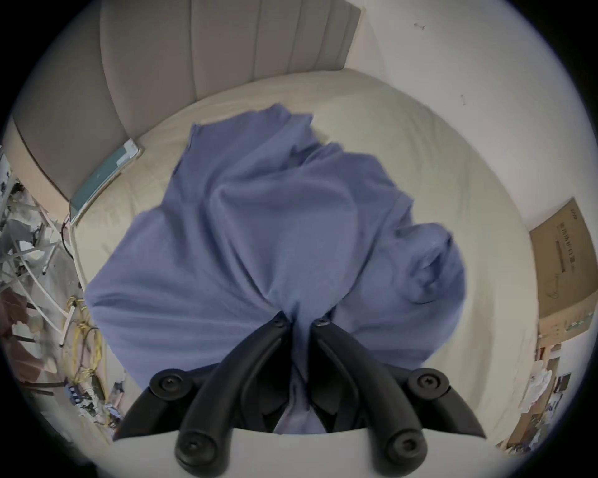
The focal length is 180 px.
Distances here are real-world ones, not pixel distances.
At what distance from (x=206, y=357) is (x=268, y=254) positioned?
9.6cm

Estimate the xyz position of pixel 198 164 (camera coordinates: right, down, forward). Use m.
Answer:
(-0.116, -0.088, 0.172)

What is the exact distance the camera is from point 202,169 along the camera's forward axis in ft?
0.55

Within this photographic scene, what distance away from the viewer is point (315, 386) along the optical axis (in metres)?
0.08

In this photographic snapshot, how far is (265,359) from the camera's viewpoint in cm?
6.3

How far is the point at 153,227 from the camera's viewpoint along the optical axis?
0.410 feet

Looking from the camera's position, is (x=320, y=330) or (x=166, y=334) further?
(x=166, y=334)

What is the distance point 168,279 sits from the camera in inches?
4.64

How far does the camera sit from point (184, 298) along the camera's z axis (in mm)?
117

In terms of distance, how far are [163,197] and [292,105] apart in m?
0.27

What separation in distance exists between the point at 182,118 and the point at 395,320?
16.35 inches

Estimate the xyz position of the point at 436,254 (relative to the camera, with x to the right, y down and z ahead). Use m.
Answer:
(0.141, 0.015, 0.147)

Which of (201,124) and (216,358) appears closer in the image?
(216,358)

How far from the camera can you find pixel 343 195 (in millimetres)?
157

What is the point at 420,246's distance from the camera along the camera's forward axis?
145mm

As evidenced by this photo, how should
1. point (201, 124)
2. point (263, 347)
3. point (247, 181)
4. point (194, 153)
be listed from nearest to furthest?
point (263, 347) → point (247, 181) → point (194, 153) → point (201, 124)

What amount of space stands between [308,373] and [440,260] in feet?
0.54

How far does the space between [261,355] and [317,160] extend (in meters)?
0.19

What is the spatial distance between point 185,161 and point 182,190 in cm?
5.0

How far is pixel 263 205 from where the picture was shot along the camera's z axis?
148 millimetres

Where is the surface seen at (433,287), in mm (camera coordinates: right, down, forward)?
(137, 48, 143)

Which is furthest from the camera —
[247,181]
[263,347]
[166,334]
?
[247,181]

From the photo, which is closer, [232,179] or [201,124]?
[232,179]
